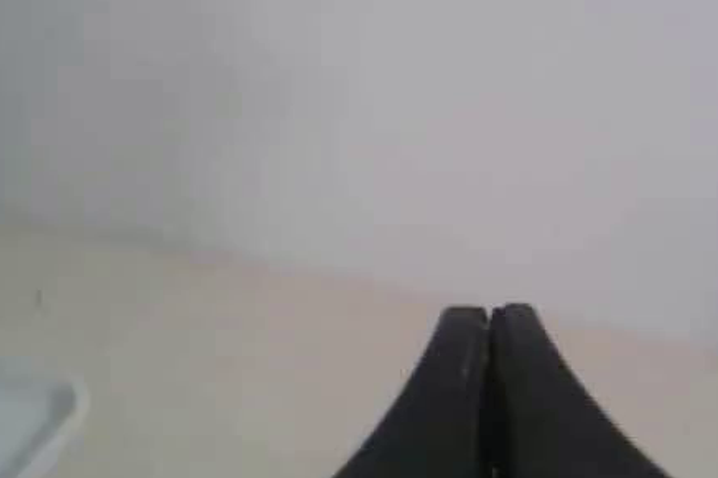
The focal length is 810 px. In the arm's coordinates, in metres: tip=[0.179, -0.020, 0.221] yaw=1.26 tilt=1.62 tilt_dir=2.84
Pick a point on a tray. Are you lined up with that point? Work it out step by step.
Tray: at (2, 444)
Going straight down, the gripper lands: below the picture
Offset right in the picture ≈ -0.201 m
Offset up in the picture ≈ 0.268 m
Picture right, in the arm's axes = (cos(yaw), sin(yaw)) = (cos(1.26), sin(1.26)) = (0.306, 0.952)
Picture up, in the arm's axes = (-sin(yaw), cos(yaw)) = (-0.952, 0.306)
Move = offset right × picture right + offset up × picture up = -0.201 × (0.306, 0.952) + 0.268 × (-0.952, 0.306) = (-0.317, -0.109) m
New position = tip + move = (0.179, -0.020) + (-0.317, -0.109) = (-0.138, -0.129) m
Distance to move = √((-0.317)² + (-0.109)²) = 0.335 m
Lined up (within 0.02 m)? 0.335 ≥ 0.02, so no
